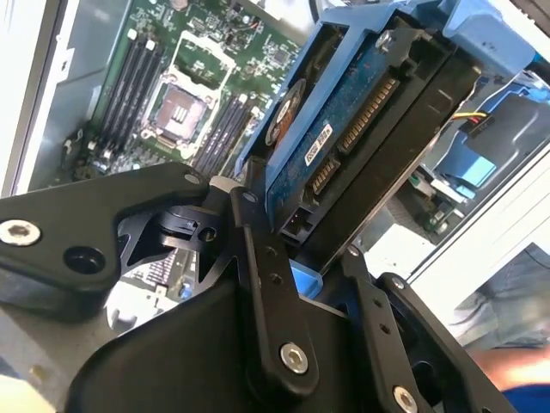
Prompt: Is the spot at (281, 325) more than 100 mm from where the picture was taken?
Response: Nope

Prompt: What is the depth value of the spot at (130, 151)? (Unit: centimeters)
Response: ~45.3 cm

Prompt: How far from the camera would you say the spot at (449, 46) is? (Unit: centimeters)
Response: ~8.8 cm

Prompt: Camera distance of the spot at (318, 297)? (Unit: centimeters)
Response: ~11.8 cm

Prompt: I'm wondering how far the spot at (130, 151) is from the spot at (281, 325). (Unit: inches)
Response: ~17.3 in

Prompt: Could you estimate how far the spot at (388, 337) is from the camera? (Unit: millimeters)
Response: ~84 mm

